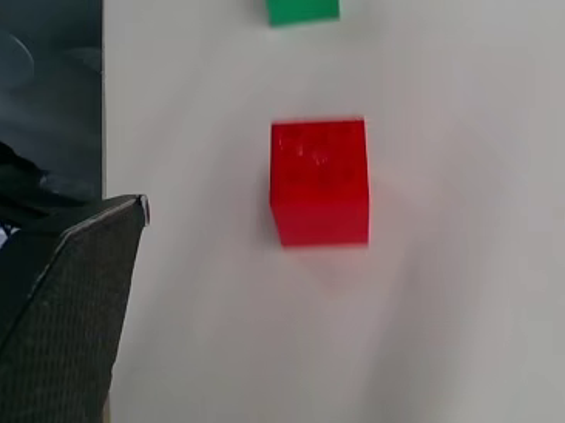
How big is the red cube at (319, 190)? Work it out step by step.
Actual size ≈ 4.3 cm
Opposite edges: (318, 121), (321, 245)
Size in pixels = √((321 − 318)² + (245 − 121)²) = 124 px
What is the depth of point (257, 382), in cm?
19.4
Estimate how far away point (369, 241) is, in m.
0.21
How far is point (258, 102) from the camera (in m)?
0.25
